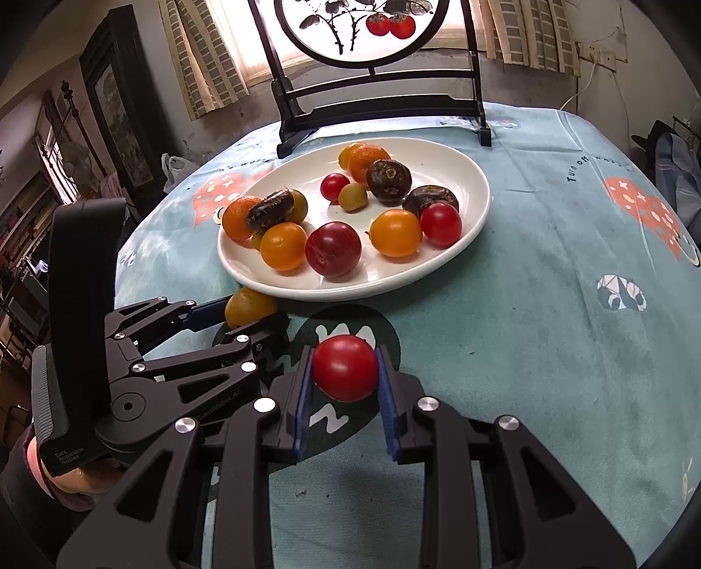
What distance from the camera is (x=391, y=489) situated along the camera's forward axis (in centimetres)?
10.7

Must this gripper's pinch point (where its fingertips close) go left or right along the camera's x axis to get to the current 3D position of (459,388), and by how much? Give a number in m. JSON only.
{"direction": "right", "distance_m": 0.061}

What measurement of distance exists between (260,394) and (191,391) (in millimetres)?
33

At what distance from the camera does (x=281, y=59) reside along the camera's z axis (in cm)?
81.5

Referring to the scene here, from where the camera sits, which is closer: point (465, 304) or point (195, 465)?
point (195, 465)

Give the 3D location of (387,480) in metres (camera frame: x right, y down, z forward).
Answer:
(0.021, 0.100, 0.111)

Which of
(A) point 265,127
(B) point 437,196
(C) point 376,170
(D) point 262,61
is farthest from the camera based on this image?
(D) point 262,61

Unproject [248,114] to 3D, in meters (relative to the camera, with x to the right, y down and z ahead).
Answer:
(-0.475, -0.828, 1.046)

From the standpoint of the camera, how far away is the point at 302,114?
46.3 centimetres

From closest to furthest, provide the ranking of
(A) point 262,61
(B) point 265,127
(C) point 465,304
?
(C) point 465,304, (B) point 265,127, (A) point 262,61

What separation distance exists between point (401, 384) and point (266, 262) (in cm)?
15.2

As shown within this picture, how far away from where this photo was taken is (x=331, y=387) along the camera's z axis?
0.346ft

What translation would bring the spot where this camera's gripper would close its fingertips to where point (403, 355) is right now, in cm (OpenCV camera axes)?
(3.2, 0.5, 2.6)

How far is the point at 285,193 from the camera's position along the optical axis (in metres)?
0.198

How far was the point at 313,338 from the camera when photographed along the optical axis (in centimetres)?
17.7

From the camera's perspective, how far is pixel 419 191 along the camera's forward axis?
0.676 ft

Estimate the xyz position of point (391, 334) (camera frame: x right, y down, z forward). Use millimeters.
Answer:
(28, 30, 167)

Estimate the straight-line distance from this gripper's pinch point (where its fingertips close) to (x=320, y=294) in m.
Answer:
0.043

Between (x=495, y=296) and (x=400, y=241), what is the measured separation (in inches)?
3.01

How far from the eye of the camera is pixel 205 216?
0.338 metres

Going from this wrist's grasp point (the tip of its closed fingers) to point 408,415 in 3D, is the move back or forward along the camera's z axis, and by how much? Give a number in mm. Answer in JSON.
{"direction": "back", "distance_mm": 54}

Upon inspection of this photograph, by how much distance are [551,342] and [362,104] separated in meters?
0.450

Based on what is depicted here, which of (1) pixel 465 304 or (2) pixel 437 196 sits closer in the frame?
(1) pixel 465 304

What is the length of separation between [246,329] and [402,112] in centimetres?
42.2

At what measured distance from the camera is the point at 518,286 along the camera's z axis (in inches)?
6.43

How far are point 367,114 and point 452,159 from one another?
24.1cm

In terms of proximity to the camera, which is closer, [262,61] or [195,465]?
[195,465]
